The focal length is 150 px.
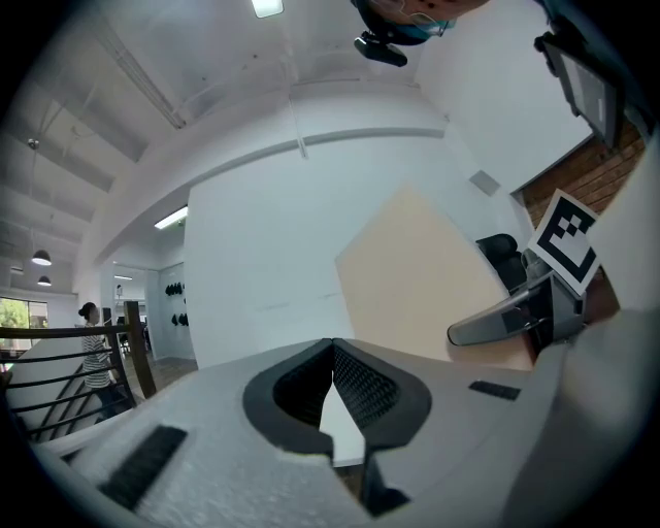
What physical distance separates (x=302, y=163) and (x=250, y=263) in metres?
0.783

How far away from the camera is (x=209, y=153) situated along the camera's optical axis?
1.031 m

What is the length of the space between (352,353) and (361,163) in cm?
118.4

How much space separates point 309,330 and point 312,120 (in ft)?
5.139

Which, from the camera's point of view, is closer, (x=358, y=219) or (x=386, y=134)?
(x=358, y=219)

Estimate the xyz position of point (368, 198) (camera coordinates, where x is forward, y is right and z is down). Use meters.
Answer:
(0.922, 0.240, -0.407)

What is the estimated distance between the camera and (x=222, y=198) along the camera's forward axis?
0.990 m

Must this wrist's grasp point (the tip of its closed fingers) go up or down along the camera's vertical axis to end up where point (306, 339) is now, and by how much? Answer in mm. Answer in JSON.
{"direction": "down", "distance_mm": 369}

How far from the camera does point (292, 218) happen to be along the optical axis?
0.923 m

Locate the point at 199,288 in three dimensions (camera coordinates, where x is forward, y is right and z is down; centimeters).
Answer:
(88.1, -90.3, 17.4)

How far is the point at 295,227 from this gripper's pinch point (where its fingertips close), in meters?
0.873

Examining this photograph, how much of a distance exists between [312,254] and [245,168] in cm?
90.7

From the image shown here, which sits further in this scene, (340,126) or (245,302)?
(340,126)

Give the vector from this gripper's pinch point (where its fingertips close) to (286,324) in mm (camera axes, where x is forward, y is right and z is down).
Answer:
(709, -256, 290)

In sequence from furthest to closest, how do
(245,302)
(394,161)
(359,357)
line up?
(394,161), (245,302), (359,357)

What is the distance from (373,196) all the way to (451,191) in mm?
623

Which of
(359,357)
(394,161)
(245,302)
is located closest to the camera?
(359,357)

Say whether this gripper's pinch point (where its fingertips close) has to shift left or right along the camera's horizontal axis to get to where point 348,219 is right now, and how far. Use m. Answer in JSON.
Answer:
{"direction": "right", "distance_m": 0.096}

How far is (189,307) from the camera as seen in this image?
86.2 cm

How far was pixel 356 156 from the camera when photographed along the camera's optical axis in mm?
987

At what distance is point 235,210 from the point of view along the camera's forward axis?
96.1cm

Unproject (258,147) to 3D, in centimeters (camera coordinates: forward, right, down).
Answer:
(98.9, -56.4, -90.2)

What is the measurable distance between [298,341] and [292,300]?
23.4cm

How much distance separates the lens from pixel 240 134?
1.039 meters

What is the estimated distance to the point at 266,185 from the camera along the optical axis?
0.981 m

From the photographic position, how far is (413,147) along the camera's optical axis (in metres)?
0.994
